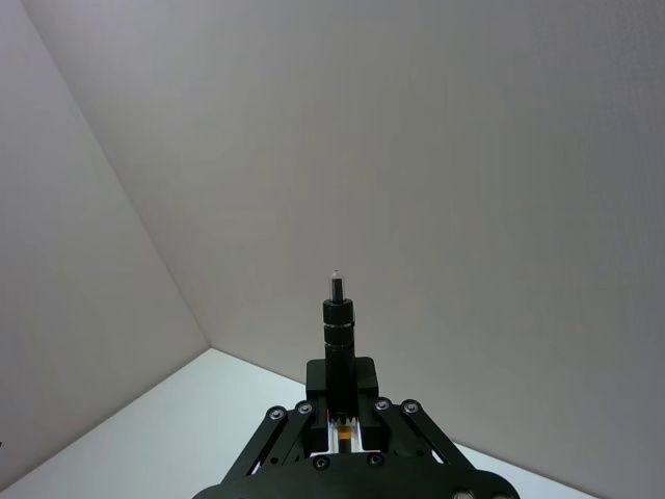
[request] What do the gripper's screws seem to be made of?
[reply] The screws seem to be made of metal.
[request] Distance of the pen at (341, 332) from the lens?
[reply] 15.5 centimeters.
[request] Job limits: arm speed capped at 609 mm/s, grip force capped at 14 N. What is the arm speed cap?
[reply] The arm speed is capped at 609 mm/s.
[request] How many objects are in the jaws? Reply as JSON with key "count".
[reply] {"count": 1}
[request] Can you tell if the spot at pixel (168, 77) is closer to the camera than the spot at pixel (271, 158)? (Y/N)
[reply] N.
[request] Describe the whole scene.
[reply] A black gripper at the bottom of the view holds a slim, dark, pen-like object with a clear tip. Behind it are plain greyish walls meeting at a corner, above a white surface. The rest of the scene looks mostly empty.
